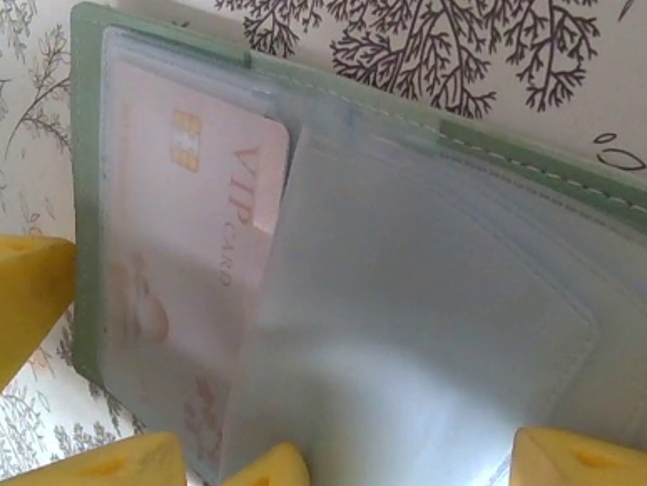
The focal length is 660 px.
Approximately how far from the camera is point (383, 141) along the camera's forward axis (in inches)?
4.10

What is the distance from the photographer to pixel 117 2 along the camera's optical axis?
15.7 cm

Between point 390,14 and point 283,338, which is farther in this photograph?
point 283,338

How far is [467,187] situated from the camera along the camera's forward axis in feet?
0.313

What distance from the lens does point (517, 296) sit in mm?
94

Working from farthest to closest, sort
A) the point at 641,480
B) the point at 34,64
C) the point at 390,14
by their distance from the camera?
the point at 34,64
the point at 390,14
the point at 641,480

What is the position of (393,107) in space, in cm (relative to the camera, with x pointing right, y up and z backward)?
(1.1, 2.2, -10.4)

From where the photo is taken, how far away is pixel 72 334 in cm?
21.2

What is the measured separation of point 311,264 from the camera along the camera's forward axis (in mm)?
118

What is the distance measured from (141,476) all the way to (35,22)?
0.156 metres

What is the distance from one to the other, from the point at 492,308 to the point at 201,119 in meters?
0.069

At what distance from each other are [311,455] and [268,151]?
60 millimetres

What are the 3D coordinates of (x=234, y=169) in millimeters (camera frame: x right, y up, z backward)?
(-17, 14, -128)

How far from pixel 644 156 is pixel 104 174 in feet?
0.407

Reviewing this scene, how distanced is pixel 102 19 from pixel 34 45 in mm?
55

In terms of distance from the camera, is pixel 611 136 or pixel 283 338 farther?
pixel 283 338

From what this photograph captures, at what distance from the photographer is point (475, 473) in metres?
0.106

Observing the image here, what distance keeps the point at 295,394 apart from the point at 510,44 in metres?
0.077

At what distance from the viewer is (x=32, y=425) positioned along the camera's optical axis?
252 mm

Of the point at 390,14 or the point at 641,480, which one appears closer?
the point at 641,480

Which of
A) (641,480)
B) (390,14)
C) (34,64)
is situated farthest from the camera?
(34,64)

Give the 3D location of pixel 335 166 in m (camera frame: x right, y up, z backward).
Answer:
(0.002, 0.013, -0.110)

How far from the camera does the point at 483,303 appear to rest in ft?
0.319
